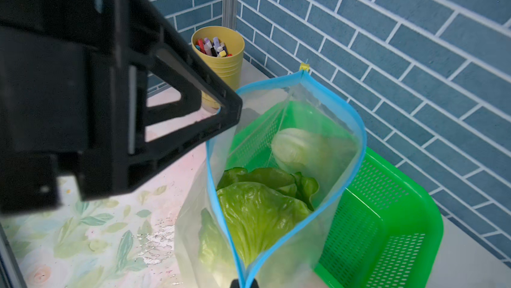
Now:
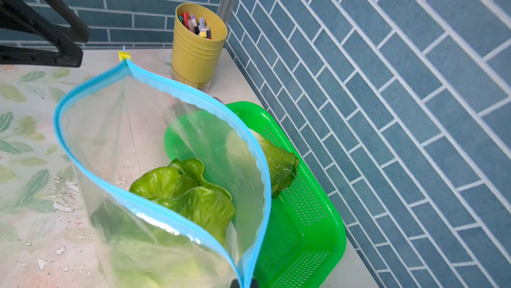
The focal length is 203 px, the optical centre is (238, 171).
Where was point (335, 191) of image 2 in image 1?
[404, 160]
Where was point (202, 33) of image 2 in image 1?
[222, 53]
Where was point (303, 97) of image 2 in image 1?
[338, 73]
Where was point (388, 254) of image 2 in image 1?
[494, 214]
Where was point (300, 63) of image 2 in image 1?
[326, 39]
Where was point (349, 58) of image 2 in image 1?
[386, 12]
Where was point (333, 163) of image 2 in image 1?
[393, 131]
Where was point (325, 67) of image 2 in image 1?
[358, 32]
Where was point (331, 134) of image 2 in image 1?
[383, 101]
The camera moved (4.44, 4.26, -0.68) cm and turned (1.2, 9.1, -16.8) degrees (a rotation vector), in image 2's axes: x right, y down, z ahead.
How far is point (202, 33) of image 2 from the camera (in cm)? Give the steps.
In image 1: (222, 53)
Lens distortion: small, but non-square pixels can throw off triangulation
Depth ≈ 46.6 cm
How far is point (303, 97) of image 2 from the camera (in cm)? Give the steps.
In image 1: (338, 73)
Lens distortion: small, but non-square pixels can throw off triangulation
Depth ≈ 57.5 cm
